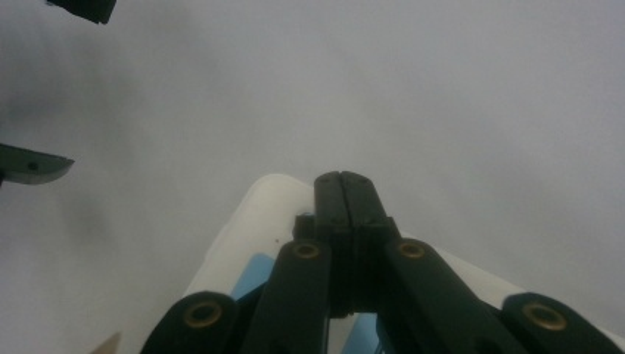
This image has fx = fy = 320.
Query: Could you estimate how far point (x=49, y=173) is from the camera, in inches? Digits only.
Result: 4.6
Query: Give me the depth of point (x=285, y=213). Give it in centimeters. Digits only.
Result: 12.2
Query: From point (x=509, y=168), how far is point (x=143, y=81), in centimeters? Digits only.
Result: 20.1
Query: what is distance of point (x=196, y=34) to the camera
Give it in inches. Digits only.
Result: 7.5
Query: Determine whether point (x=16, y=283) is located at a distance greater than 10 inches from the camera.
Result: No.
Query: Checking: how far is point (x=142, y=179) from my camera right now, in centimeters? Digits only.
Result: 16.0
